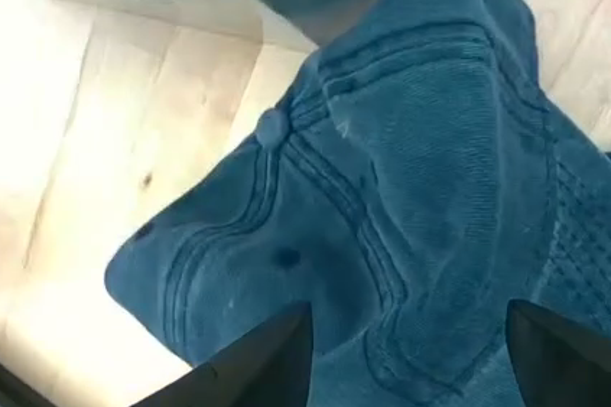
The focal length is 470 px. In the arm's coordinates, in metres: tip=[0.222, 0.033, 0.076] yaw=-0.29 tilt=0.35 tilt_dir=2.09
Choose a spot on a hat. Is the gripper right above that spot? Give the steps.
Hat: at (416, 201)
Spot straight below the gripper: (421, 286)
Error right in the picture: about -0.001 m
Error up in the picture: about 0.026 m
Picture right, in the arm's axes = (cos(yaw), sin(yaw)) = (cos(-0.29), sin(-0.29)) = (0.958, -0.286)
Picture up, in the arm's axes = (-sin(yaw), cos(yaw)) = (0.286, 0.958)
Move = error right * picture right + error up * picture up = -0.001 * (0.958, -0.286) + 0.026 * (0.286, 0.958) = (0.006, 0.025) m
Goal = tip + move = (0.222, 0.033) + (0.006, 0.025) = (0.228, 0.058) m
Length of the move = sqrt(0.006^2 + 0.025^2) = 0.026 m
Lined up (within 0.02 m)? 0.026 >= 0.02, so no
